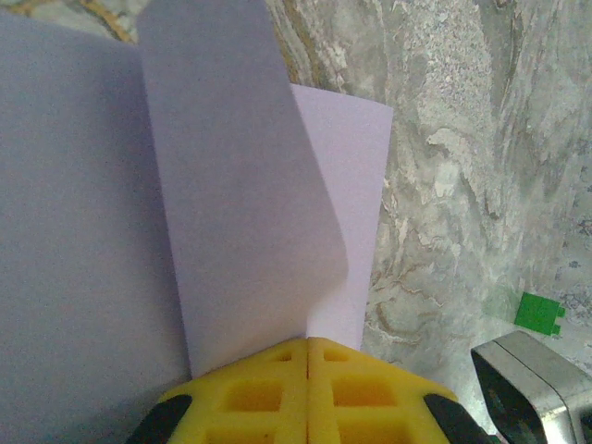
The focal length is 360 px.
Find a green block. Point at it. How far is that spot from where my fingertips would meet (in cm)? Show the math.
Where the fingertips would meet: at (305, 359), depth ≈ 9.3 cm
Green block: at (537, 314), depth ≈ 32.2 cm
Ahead = object depth − fingertip depth = 32.2 − 9.3 = 22.9 cm
Right of the fingertips ≈ 21.2 cm
Down from the fingertips ≈ 4.8 cm
Total distance = √(ahead² + right² + down²) = √(22.9² + 21.2² + 4.8²) = 31.6 cm
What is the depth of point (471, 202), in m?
0.175
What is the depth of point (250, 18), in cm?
6.2
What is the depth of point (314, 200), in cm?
8.4
